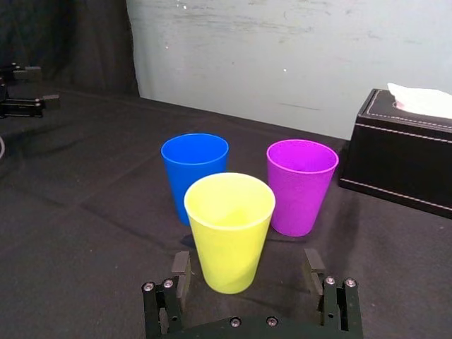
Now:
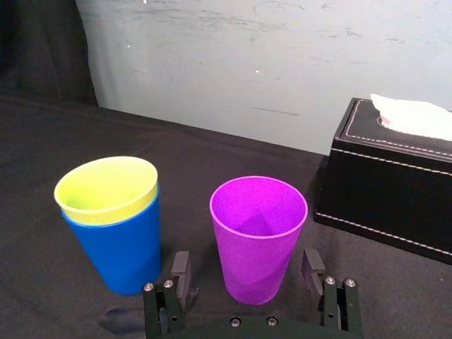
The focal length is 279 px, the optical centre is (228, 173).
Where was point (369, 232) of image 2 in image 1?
[384, 193]
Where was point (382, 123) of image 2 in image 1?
[397, 106]
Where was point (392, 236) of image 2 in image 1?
[403, 195]
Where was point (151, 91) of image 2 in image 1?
[185, 88]
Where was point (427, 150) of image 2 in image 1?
[431, 124]
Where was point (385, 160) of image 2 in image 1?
[398, 132]
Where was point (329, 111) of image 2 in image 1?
[350, 106]
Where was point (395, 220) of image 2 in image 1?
[406, 182]
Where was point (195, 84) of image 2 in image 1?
[227, 81]
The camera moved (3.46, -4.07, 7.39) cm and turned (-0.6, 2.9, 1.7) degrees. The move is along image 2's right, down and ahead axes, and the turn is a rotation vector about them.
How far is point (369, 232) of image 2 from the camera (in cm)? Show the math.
Same point in image 1: (384, 193)
Lens distortion: small
Corrected for the turn = (384, 193) rotated by (0.6, -2.9, -1.7) degrees = (366, 185)
Shift in y = 185 - 232 = -47 px
Pixels from centre = 185 - 173 = 12 px
Depth = (focal length * move down - pixels from centre * move ahead) / shift = (279 * (-4.07) - 12 * 7.39) / (-47) = (-1135.53 - 88.68) / (-47) = -1224.21 / (-47) = 26.0 cm
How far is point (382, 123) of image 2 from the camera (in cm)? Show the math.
Same point in image 1: (397, 106)
Lens distortion: small
Corrected for the turn = (397, 106) rotated by (0.6, -2.9, -1.7) degrees = (377, 100)
Shift in y = 100 - 123 = -23 px
Pixels from centre = 100 - 173 = -73 px
Depth = (focal length * move down - pixels from centre * move ahead) / shift = (279 * (-4.07) - (-73) * 7.39) / (-23) = (-1135.53 - (-539.47)) / (-23) = -596.06 / (-23) = 25.9 cm
